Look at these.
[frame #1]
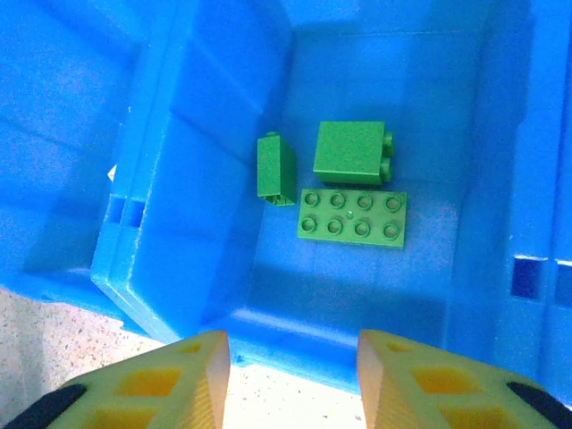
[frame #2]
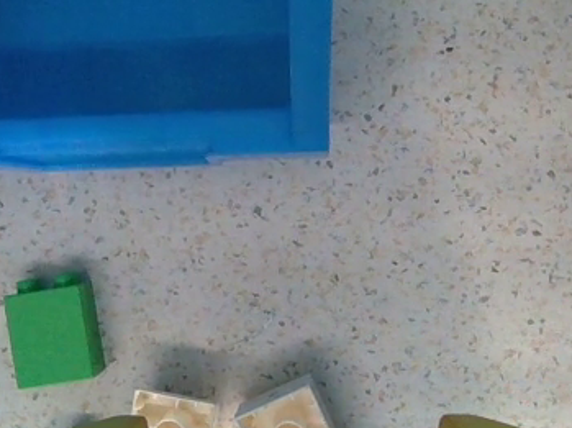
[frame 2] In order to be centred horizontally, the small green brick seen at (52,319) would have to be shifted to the right.
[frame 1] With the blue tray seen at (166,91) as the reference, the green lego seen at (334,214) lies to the right in the picture.
